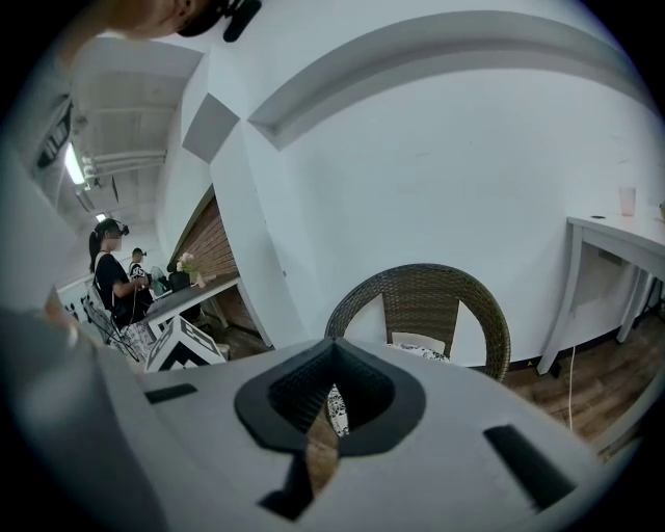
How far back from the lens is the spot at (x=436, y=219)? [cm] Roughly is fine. It's about 47 cm away.
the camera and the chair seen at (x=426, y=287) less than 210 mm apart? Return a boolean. false
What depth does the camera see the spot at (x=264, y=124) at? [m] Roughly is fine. Depth: 0.59 m.
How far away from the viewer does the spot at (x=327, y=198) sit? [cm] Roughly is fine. Its depth is about 64 cm.
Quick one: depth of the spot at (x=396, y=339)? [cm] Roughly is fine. Estimated at 58 cm.
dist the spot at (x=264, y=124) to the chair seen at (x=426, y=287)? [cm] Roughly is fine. They're about 101 cm apart.
